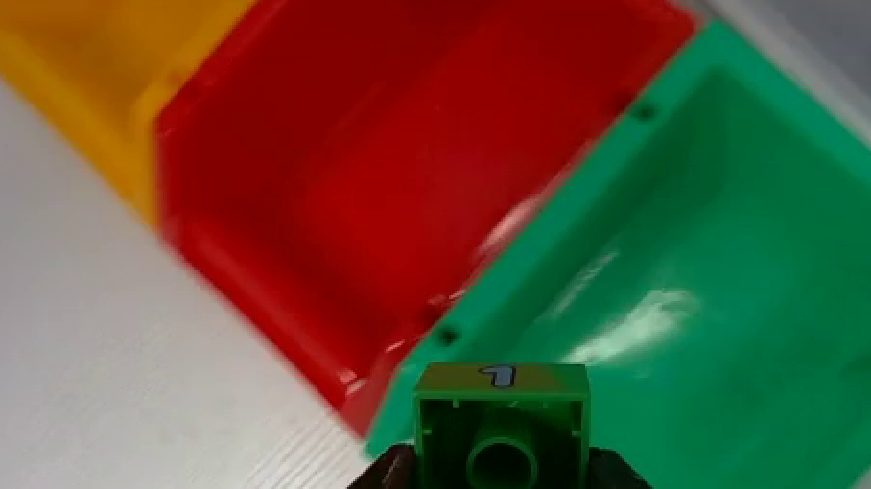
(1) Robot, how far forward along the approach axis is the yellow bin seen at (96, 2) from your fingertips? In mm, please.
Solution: Approximately 254 mm.
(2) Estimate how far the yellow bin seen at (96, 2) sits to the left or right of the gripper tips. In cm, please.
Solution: Maybe 18.2 cm left.
